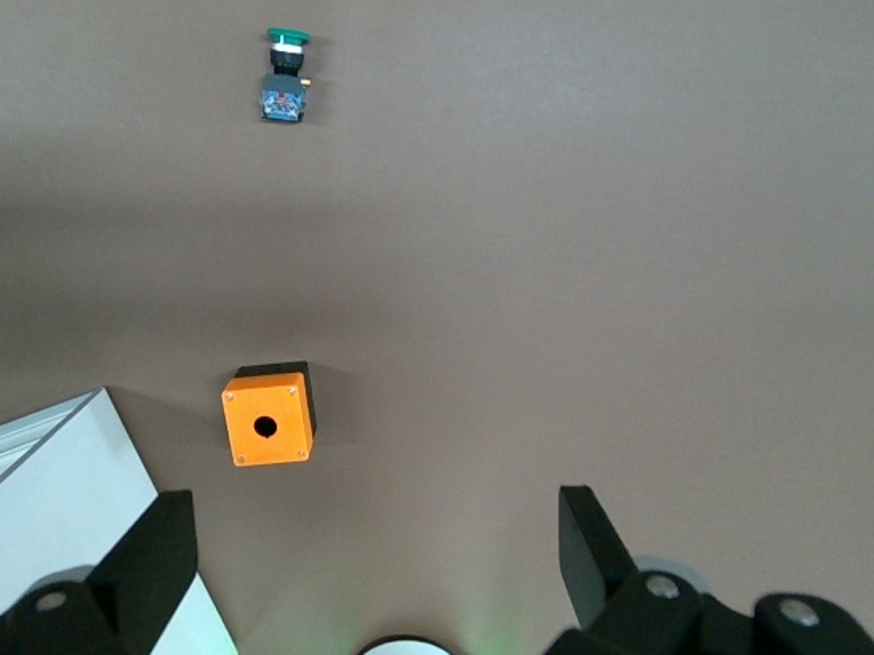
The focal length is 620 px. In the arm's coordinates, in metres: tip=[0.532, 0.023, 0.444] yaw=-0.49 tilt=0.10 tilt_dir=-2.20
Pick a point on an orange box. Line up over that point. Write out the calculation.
Orange box: pixel (266, 399)
Spot straight below the gripper: (408, 235)
Error right in the picture ≈ -0.134 m
Error up in the picture ≈ -0.143 m
Picture right, in the arm's axes = (cos(yaw), sin(yaw)) = (cos(-0.49), sin(-0.49)) = (0.882, -0.471)
Picture up, in the arm's axes = (-sin(yaw), cos(yaw)) = (0.471, 0.882)
Move = error right * picture right + error up * picture up = -0.134 * (0.882, -0.471) + (-0.143) * (0.471, 0.882) = (-0.186, -0.063) m
Goal = tip + move = (0.532, 0.023) + (-0.186, -0.063) = (0.346, -0.040) m
Length of the move = sqrt((-0.186)^2 + (-0.063)^2) = 0.196 m
Lined up before moving (within 0.02 m)? 0.196 >= 0.02, so no
